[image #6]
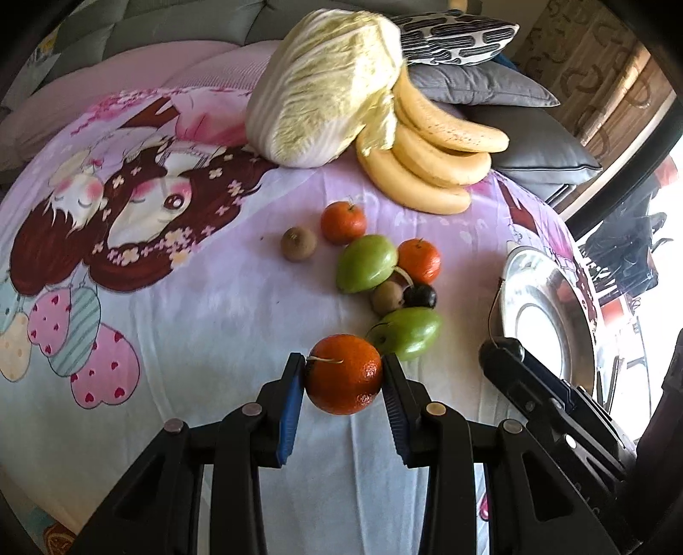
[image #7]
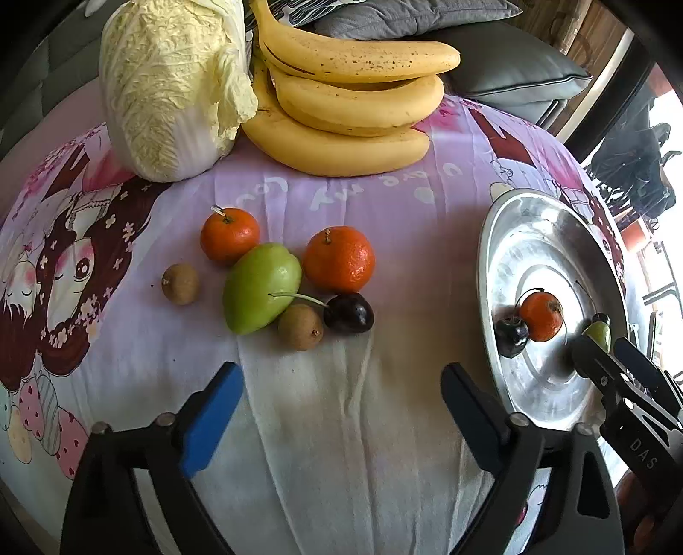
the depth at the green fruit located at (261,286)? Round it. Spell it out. Thirteen centimetres.
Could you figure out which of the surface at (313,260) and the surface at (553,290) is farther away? The surface at (553,290).
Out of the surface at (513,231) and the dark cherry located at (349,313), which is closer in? The dark cherry located at (349,313).
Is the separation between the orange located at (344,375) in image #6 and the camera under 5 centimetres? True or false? False.
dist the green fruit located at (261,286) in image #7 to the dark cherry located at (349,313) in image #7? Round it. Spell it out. Five centimetres.
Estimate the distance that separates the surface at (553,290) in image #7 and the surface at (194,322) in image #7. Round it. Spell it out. Twenty-nine centimetres.
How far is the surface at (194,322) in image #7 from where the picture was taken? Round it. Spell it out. Fourteen centimetres.
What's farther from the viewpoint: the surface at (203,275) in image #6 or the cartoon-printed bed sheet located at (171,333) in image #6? The surface at (203,275) in image #6.
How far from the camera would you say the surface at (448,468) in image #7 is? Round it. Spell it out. Thirteen centimetres.
